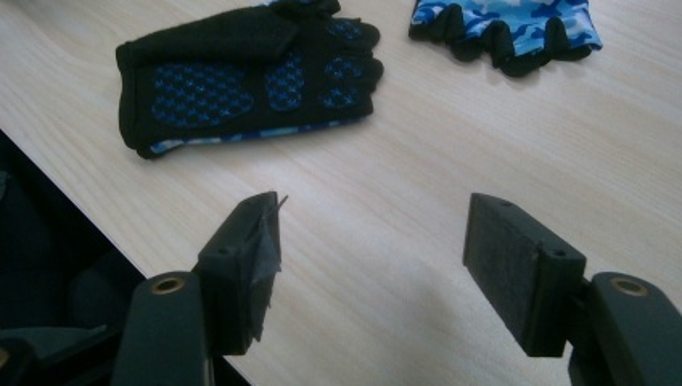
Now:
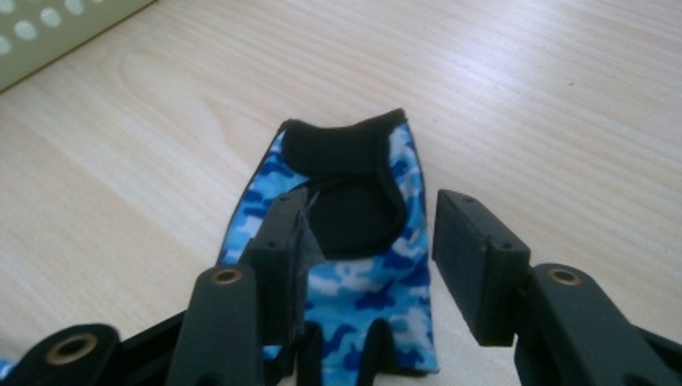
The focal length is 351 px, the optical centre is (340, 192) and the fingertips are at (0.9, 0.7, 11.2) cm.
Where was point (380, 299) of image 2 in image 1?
[551, 11]
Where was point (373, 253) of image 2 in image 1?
out of view
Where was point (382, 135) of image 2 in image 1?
out of view
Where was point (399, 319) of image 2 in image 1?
[569, 18]
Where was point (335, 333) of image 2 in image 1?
[519, 28]
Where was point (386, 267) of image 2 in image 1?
out of view
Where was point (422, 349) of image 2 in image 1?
[589, 32]
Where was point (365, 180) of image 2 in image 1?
out of view
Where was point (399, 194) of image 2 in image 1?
out of view
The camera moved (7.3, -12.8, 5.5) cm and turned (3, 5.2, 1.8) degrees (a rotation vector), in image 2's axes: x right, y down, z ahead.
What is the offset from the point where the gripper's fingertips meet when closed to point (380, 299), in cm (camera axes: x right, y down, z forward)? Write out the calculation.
In image 1: (551, 11)
Lens distortion: small
With the camera's turn undone = (551, 11) rotated by (-3, -5.2, -1.8) degrees = (500, 36)
Disparity in y = 36 - 299 = -263 px
Pixels from centre = 36 - 192 = -156 px
Depth = (focal length · move down - pixels from centre · move ahead) / disparity = (351 · (-12.8) - (-156) · 5.5) / (-263) = (-4492.8 - (-858)) / (-263) = -3634.8 / (-263) = 13.8 cm
Right of the camera = (x - centre x) · depth / focal length = (380 - 340) · 13.8 / 351 = 1.6 cm
Down from the camera = (y - centre y) · depth / focal length = (299 - 192) · 13.8 / 351 = 4.2 cm
Offset = (right, down, depth) - fingertips = (1.6, 4.2, 13.8) - (0.9, 0.7, 11.2) = (0.7, 3.5, 2.6) cm
Would the fingertips close on that exact spot? no
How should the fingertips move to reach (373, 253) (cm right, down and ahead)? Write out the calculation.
In image 1: out of view, so can't triangulate
Depth by eye ≈ 14.0 cm
Right of the camera = (x - centre x) · depth / focal length = (373 - 340) · 14.0 / 351 = 1.3 cm
Down from the camera = (y - centre y) · depth / focal length = (253 - 192) · 14.0 / 351 = 2.4 cm
Offset = (right, down, depth) - fingertips = (1.3, 2.4, 14.0) - (0.9, 0.7, 11.2) = (0.4, 1.7, 2.8) cm
Would the fingertips close on that exact spot? no
